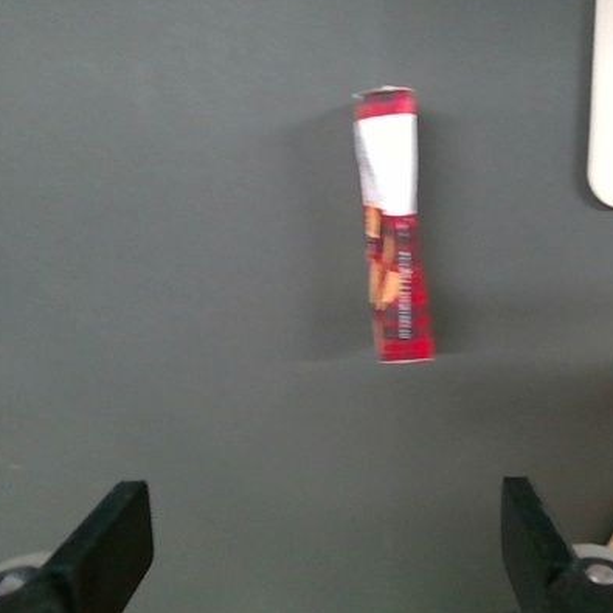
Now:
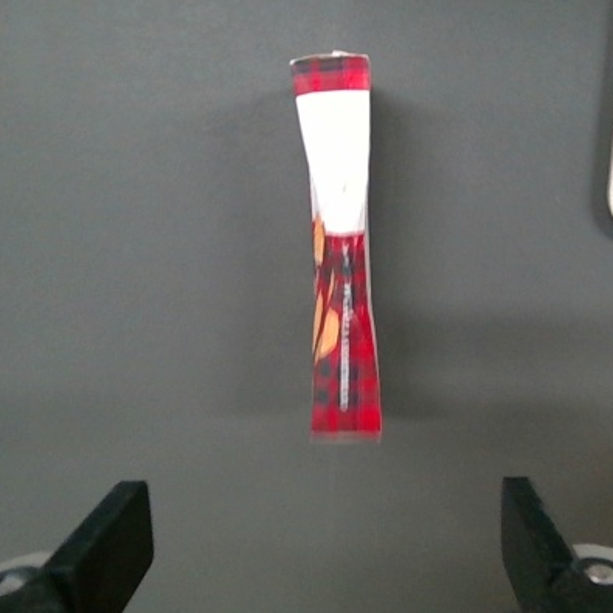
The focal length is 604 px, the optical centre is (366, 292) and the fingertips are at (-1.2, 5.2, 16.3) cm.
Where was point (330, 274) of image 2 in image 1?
[388, 245]
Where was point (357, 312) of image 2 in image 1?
[413, 271]
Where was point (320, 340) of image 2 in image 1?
[381, 292]
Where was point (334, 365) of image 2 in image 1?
[395, 309]
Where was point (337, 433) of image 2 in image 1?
[399, 357]
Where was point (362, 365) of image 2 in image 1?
[418, 307]
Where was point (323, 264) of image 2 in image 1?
[379, 238]
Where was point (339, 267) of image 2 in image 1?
[395, 239]
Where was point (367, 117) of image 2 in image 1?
[411, 132]
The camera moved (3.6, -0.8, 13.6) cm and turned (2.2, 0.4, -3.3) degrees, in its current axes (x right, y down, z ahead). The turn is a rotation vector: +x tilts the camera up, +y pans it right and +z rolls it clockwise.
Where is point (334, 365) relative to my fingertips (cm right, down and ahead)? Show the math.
In image 1: (395, 309)
Lens distortion: small
Without the rotation = (395, 309) rotated by (-2.2, -0.4, 3.3) degrees = (389, 334)
Disparity in x = 389 − 334 = 55 px
Pixels from centre = 389 − 366 = 23 px
Depth = (focal length × move right − pixels from centre × move ahead) / disparity = (604 × 3.6 − 23 × 13.6) / 55 = (2174.4 − 312.8) / 55 = 1861.6 / 55 = 33.8 cm
Right of the camera = (x − centre x) × depth / focal length = (334 − 366) × 33.8 / 604 = -1.8 cm
Down from the camera = (y − centre y) × depth / focal length = (365 − 292) × 33.8 / 604 = 4.1 cm
From the fingertips = (right, down, depth) − fingertips = (-1.8, 4.1, 33.8) − (-1.2, 5.2, 16.3) = (-0.6, -1.1, 17.5) cm
Between the fingers? no
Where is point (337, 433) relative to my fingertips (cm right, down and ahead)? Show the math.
In image 1: (399, 357)
Lens distortion: small
Without the rotation = (399, 357) rotated by (-2.2, -0.4, 3.3) degrees = (390, 382)
Disparity in x = 390 − 337 = 53 px
Pixels from centre = 390 − 366 = 24 px
Depth = (focal length × move right − pixels from centre × move ahead) / disparity = (604 × 3.6 − 24 × 13.6) / 53 = (2174.4 − 326.4) / 53 = 1848 / 53 = 34.9 cm
Right of the camera = (x − centre x) × depth / focal length = (337 − 366) × 34.9 / 604 = -1.7 cm
Down from the camera = (y − centre y) × depth / focal length = (433 − 292) × 34.9 / 604 = 8.1 cm
From the fingertips = (right, down, depth) − fingertips = (-1.7, 8.1, 34.9) − (-1.2, 5.2, 16.3) = (-0.5, 2.9, 18.6) cm
Between the fingers? no
